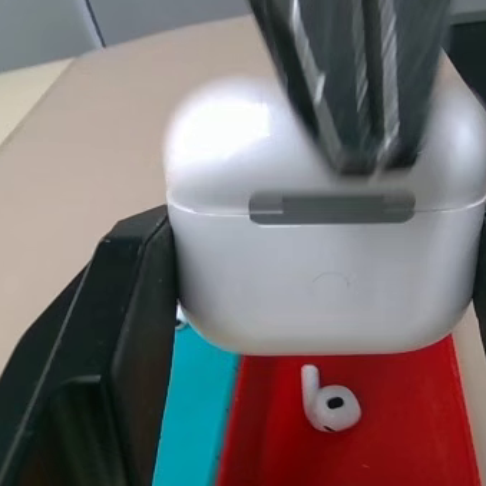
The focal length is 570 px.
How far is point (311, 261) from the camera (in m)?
0.087
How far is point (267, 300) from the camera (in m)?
0.089
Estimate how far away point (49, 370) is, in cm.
6.2
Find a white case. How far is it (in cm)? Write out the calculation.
Location: (281, 275)
Edge pixels: (169, 215), (482, 215)
Size in pixels = 482 - 169 = 313 px
Real size ≈ 4.8 cm
Depth = focal length · real size / size in pixels = 570 · 4.8 / 313 = 8.7 cm
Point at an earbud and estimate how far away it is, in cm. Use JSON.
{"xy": [331, 406], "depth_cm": 20.0}
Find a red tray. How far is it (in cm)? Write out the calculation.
Location: (281, 466)
Edge pixels: (230, 424), (466, 424)
Size in pixels = 466 - 230 = 236 px
Real size ≈ 7.9 cm
Depth = focal length · real size / size in pixels = 570 · 7.9 / 236 = 19.1 cm
